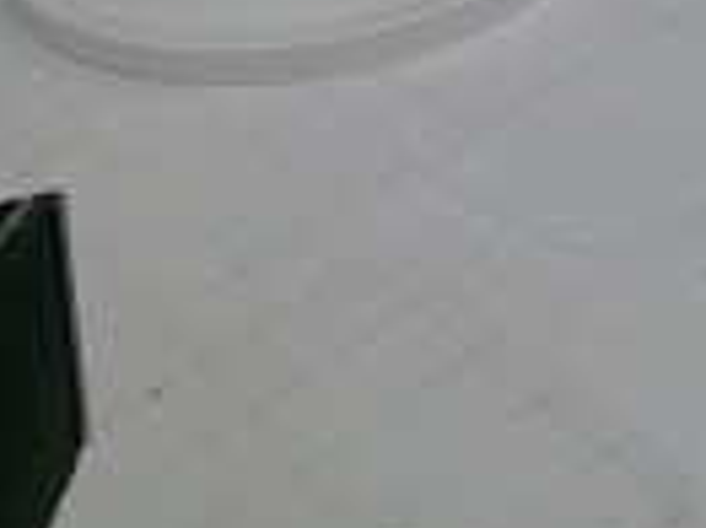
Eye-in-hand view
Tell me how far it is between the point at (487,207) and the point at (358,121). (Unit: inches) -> Estimated: 2.2 in.
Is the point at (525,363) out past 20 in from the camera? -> No
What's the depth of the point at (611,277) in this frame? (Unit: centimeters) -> The point at (611,277) sits about 26.9 cm away.
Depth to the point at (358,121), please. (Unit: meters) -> Depth: 0.329 m.
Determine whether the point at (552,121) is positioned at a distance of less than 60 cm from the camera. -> Yes
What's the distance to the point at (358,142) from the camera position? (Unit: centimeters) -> Its depth is about 32.2 cm.
